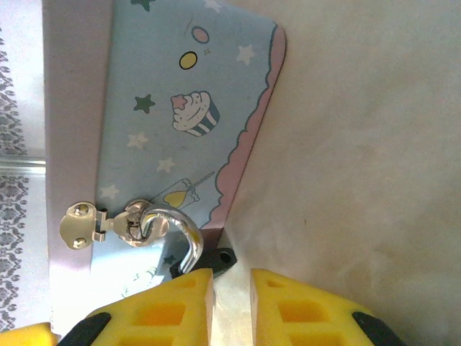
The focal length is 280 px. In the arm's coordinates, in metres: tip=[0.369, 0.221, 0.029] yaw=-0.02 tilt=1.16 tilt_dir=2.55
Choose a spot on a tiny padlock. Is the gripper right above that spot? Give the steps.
Tiny padlock: at (191, 241)
Spot straight below the gripper: (282, 274)
Gap right in the picture ≈ -0.018 m
Gap up in the picture ≈ 0.012 m
Picture right, in the arm's axes = (cos(yaw), sin(yaw)) = (cos(-0.02), sin(-0.02)) = (1.000, -0.020)
Picture up, in the arm's axes = (-sin(yaw), cos(yaw)) = (0.020, 1.000)
Move = gap right × picture right + gap up × picture up = -0.018 × (1.000, -0.020) + 0.012 × (0.020, 1.000) = (-0.018, 0.012) m
Target = tip + move = (0.369, 0.221) + (-0.018, 0.012) = (0.351, 0.233) m
Length of the move = √((-0.018)² + 0.012²) = 0.022 m
Lined up (within 0.02 m)? 0.022 ≥ 0.02, so no
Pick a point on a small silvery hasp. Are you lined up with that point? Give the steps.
Small silvery hasp: at (83, 225)
Spot straight below the gripper: (282, 274)
Gap right in the picture ≈ -0.033 m
Gap up in the picture ≈ 0.017 m
Picture right, in the arm's axes = (cos(yaw), sin(yaw)) = (cos(-0.02), sin(-0.02)) = (1.000, -0.020)
Picture up, in the arm's axes = (-sin(yaw), cos(yaw)) = (0.020, 1.000)
Move = gap right × picture right + gap up × picture up = -0.033 × (1.000, -0.020) + 0.017 × (0.020, 1.000) = (-0.033, 0.018) m
Target = tip + move = (0.369, 0.221) + (-0.033, 0.018) = (0.336, 0.239) m
Length of the move = √((-0.033)² + 0.018²) = 0.038 m
Lined up (within 0.02 m)? 0.038 ≥ 0.02, so no
